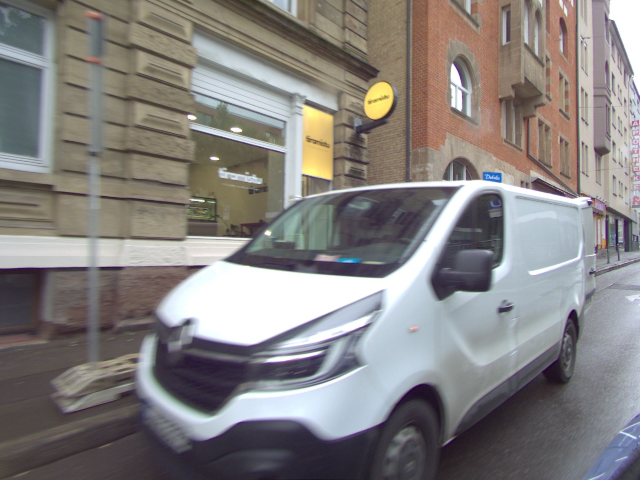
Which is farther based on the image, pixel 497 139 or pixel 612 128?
pixel 612 128

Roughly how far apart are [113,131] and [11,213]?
5.08 feet

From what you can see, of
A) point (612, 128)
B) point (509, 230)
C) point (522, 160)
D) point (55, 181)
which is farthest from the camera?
point (612, 128)

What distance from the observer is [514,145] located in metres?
16.4

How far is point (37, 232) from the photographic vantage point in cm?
466

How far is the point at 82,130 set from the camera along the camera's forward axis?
4983 mm

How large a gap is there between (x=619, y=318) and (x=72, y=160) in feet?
30.1

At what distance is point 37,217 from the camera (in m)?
4.68

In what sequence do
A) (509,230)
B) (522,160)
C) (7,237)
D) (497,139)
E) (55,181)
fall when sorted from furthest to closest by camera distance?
(522,160) → (497,139) → (55,181) → (7,237) → (509,230)

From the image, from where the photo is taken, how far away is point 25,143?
4.84m

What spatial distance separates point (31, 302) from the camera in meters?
4.92

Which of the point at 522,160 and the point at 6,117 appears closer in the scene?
the point at 6,117

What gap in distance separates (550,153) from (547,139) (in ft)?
2.37

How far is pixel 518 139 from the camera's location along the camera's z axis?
17.4m

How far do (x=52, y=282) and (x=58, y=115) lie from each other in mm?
1992

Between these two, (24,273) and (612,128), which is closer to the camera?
(24,273)

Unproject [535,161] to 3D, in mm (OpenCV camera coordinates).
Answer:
(9836, -3468, 18295)

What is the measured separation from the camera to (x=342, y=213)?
4216 mm

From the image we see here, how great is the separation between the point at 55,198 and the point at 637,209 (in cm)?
5092

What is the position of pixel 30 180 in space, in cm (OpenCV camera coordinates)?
(-340, -67, 461)

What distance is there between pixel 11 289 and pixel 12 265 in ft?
1.87

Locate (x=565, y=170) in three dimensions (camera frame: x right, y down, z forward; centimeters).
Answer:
(1372, -376, 2237)

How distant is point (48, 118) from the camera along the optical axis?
498cm
